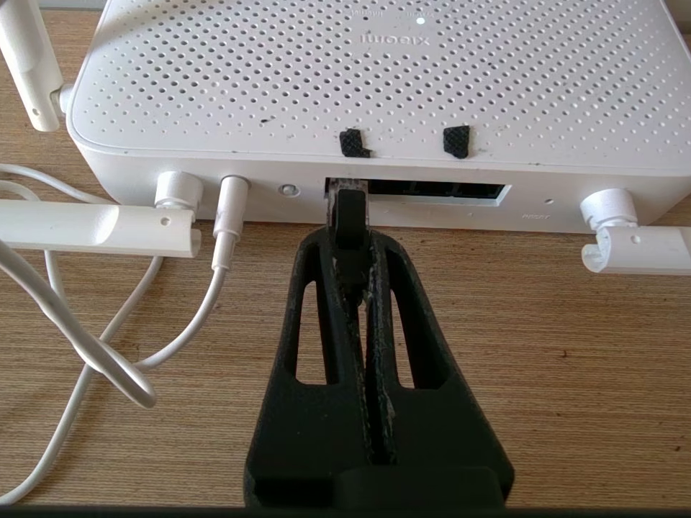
Compare the depth of the spot at pixel (54,85) and the spot at pixel (54,435); which is closer to the camera? Reply in plain English. Measured from the camera, the closer of the spot at pixel (54,85) and the spot at pixel (54,435) is the spot at pixel (54,435).
Tell me the distance from the viewpoint to the spot at pixel (3,384). Reply in plain English. The z-distance from the camera to the spot at pixel (3,384) is 14 cm.
Measure the straight-line distance from the spot at pixel (3,384) to the spot at pixel (54,85). Reply in plain English. The spot at pixel (54,85) lies at a distance from the spot at pixel (3,384) of about 11 cm.
distance from camera to the spot at pixel (297,30)? Reply in plain English. In camera coordinates, the spot at pixel (297,30) has a depth of 17 cm.
Range to the spot at pixel (559,136)? Reply in plain English. The spot at pixel (559,136) is at a depth of 15 cm.
